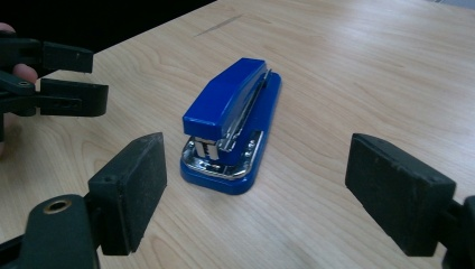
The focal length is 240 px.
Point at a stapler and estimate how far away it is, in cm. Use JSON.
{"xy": [227, 116], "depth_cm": 14.5}
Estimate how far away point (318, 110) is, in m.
0.221
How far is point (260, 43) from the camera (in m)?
0.306
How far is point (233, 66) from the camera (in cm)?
19.7
